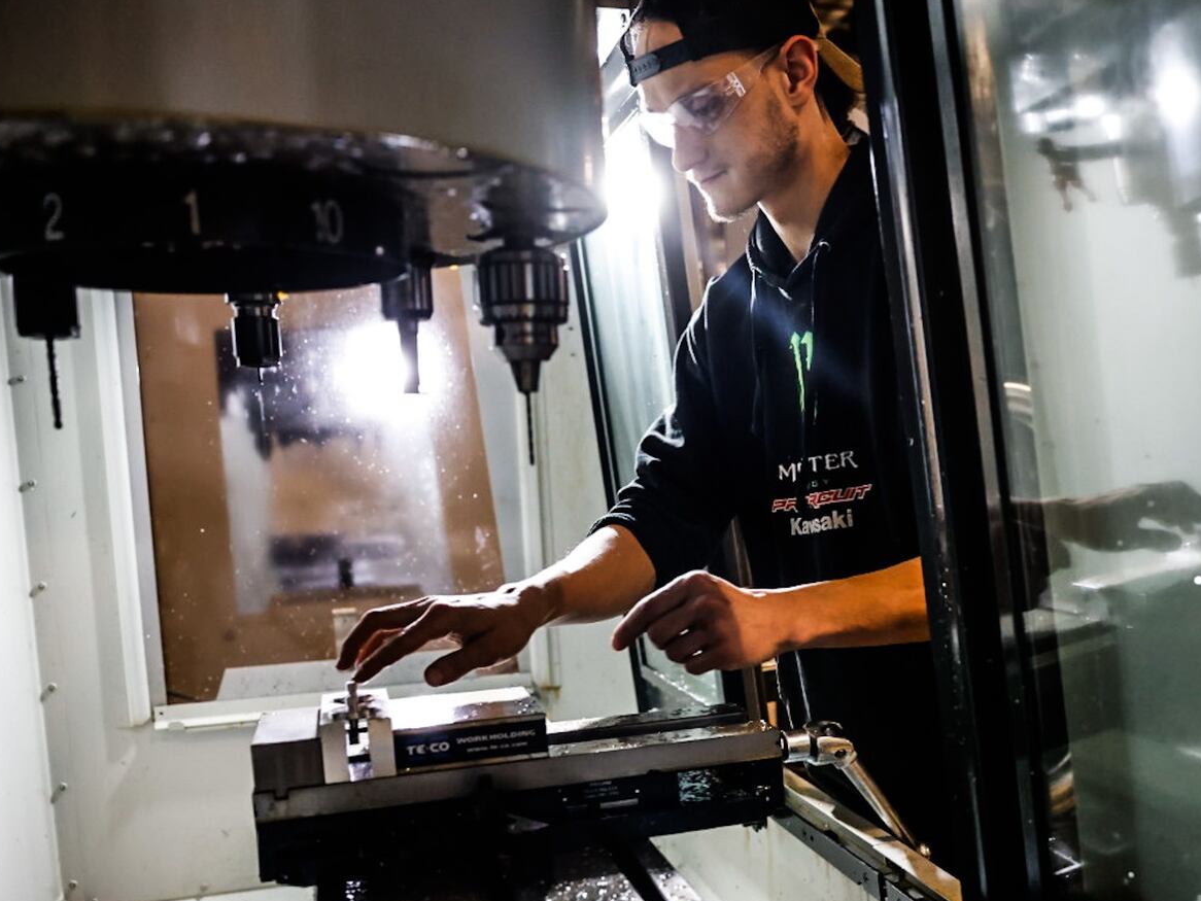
more distant: the black hoodie seen at (803, 473) or the spot at (77, 191) = The black hoodie seen at (803, 473)
more distant: the spot at (915, 731) or the spot at (414, 843) = The spot at (915, 731)
lens-to-backward baseball cap seen at (729, 10) distance = 1.44 m
viewer distance to the clear safety glasses seen at (707, 103) = 1.48 m
the spot at (699, 83) depth estimate = 1.47 m
dist the black hoodie seen at (803, 473) to the clear safety glasses seen at (707, 103) = 0.34 m
